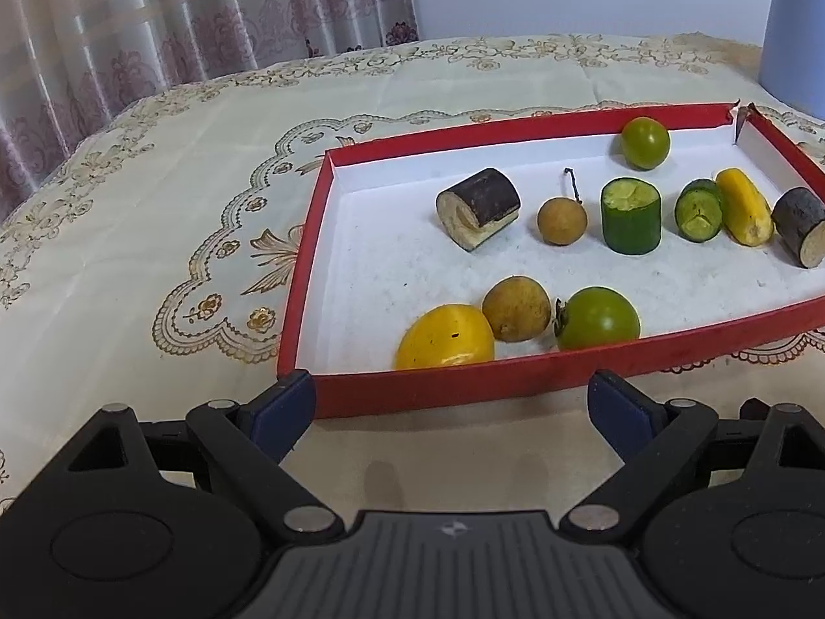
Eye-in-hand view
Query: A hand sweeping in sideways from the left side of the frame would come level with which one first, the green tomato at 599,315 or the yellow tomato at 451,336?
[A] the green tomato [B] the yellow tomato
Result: B
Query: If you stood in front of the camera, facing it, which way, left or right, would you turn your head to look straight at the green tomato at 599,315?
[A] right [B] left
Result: B
